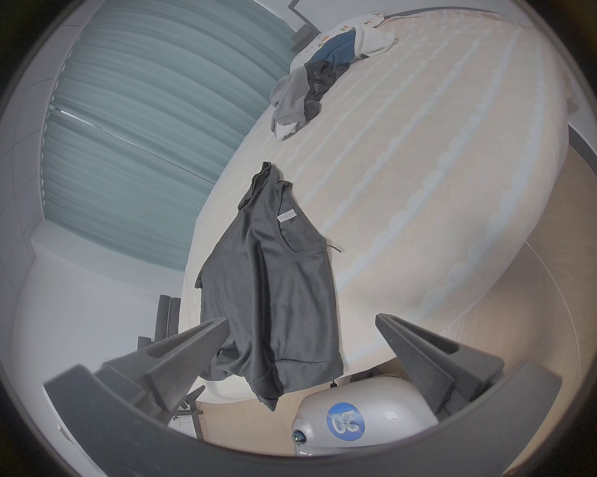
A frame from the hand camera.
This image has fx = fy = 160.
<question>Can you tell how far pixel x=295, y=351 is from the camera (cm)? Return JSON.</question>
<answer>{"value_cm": 17.2}</answer>
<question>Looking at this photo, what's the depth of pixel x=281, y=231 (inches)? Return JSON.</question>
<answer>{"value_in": 11.3}</answer>
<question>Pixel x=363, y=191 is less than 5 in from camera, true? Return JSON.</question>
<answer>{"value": false}</answer>
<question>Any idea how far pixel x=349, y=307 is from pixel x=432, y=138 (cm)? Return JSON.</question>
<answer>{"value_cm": 22.3}</answer>
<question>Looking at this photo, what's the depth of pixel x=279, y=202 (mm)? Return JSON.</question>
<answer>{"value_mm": 321}</answer>
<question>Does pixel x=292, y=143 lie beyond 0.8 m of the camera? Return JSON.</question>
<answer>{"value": false}</answer>
